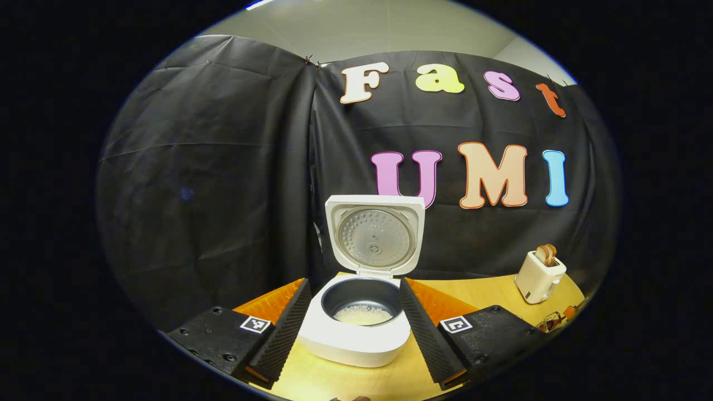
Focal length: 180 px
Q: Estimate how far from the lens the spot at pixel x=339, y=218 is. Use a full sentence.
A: Along the camera's viewing axis, the spot at pixel x=339, y=218 is 0.427 meters out.
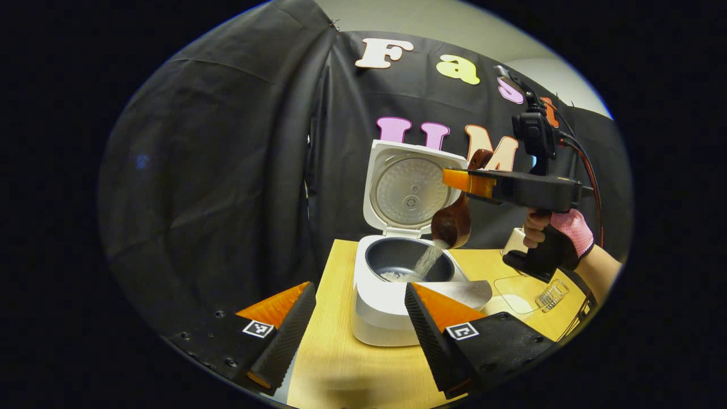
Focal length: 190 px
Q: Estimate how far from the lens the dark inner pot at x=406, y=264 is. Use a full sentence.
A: Along the camera's viewing axis, the dark inner pot at x=406, y=264 is 0.460 meters out.
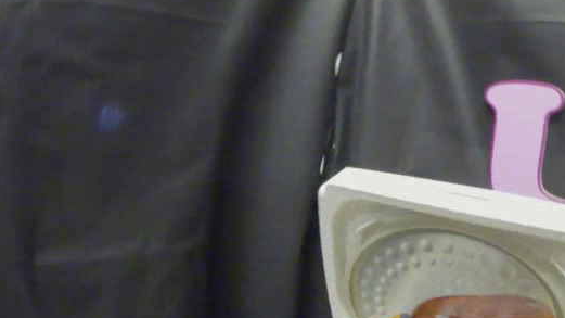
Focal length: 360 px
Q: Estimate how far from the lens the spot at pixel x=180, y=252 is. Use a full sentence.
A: Along the camera's viewing axis, the spot at pixel x=180, y=252 is 0.657 meters out.
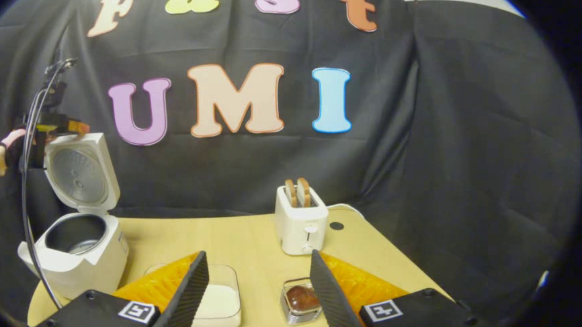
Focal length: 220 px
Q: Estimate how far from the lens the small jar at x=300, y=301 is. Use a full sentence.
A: Along the camera's viewing axis, the small jar at x=300, y=301 is 0.336 meters out.
